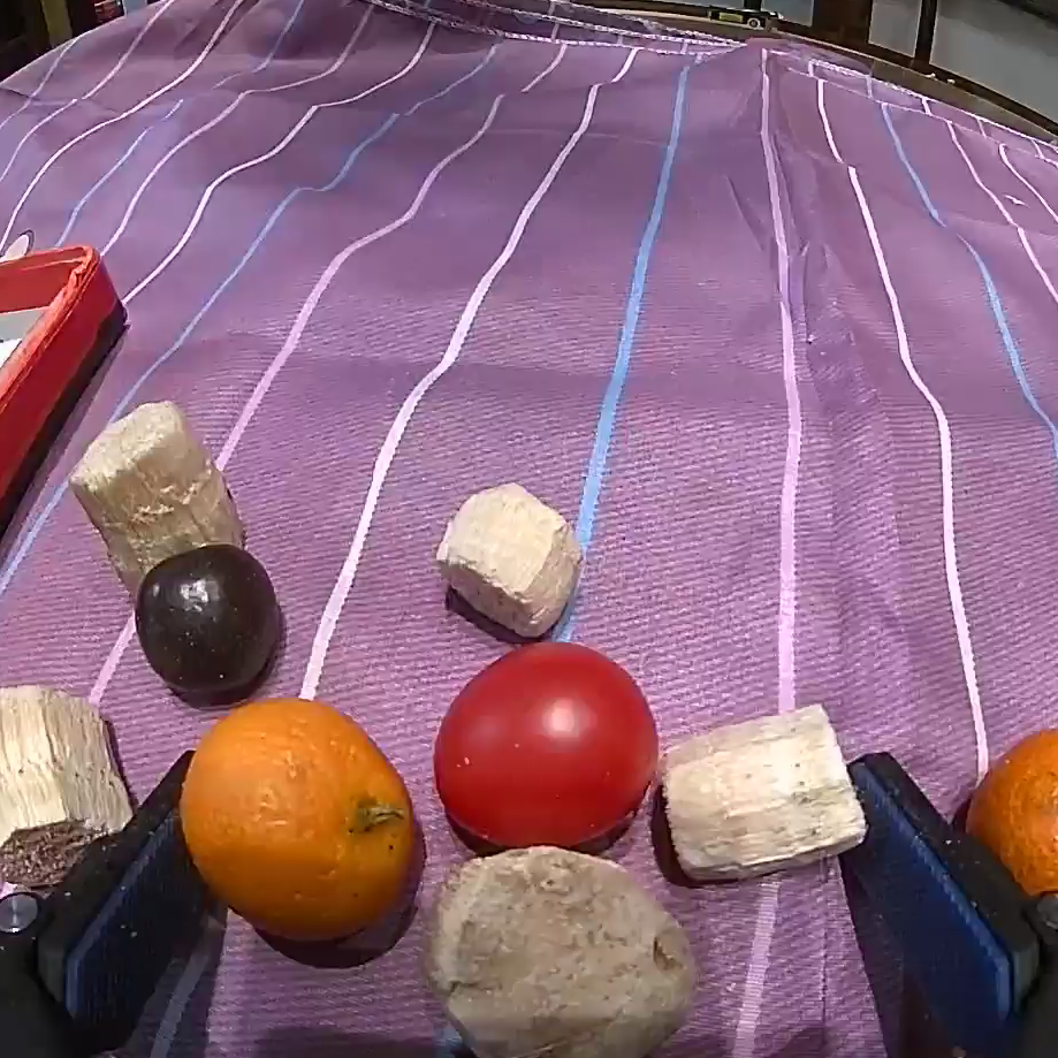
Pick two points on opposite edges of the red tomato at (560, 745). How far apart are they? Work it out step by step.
Actual size ≈ 3.2 cm
Edge pixels: (434, 749), (659, 743)
Apparent size = sqrt((659 - 434)^2 + (749 - 743)^2) = 225 px
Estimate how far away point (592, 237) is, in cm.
20.5
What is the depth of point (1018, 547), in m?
0.135
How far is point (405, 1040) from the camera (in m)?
0.085
